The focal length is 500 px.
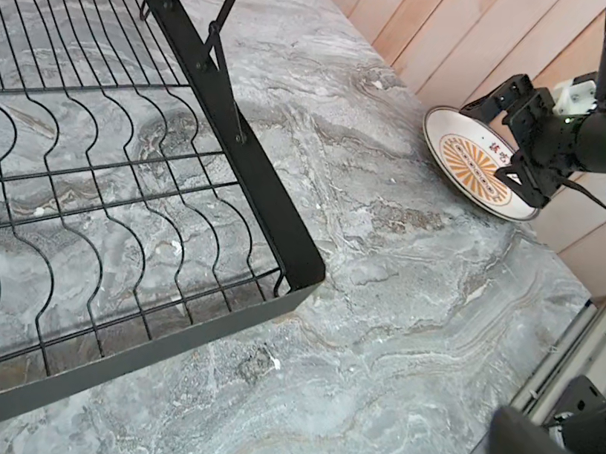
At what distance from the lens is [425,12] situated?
0.842 metres

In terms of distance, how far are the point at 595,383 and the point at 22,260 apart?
0.614 metres

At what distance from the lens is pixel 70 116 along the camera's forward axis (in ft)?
1.462

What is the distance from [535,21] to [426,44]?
0.167 meters

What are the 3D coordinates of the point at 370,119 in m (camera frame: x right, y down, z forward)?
(0.091, -0.143, 0.707)

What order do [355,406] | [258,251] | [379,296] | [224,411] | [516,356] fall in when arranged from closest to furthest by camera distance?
[224,411], [355,406], [258,251], [379,296], [516,356]

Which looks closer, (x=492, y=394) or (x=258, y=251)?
(x=258, y=251)

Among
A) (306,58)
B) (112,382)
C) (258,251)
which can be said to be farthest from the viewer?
(306,58)

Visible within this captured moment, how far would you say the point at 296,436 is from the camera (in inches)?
16.12

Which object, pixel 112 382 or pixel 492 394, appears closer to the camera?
pixel 112 382

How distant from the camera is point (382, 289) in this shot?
1.773 feet

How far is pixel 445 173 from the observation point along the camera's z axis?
0.695 meters

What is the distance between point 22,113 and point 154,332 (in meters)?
0.223

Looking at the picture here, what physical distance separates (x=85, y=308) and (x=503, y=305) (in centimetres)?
46.9

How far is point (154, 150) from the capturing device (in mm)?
477

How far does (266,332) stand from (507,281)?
352mm

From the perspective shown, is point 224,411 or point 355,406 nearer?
point 224,411

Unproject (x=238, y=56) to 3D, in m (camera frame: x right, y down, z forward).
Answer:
(-0.086, -0.209, 0.631)

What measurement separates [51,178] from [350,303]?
0.297 m

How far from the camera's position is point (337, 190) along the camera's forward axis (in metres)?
0.589

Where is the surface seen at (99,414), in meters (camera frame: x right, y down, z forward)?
(-0.139, 0.116, 0.340)

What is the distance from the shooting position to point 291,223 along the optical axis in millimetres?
443

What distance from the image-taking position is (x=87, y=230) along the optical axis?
1.304 ft
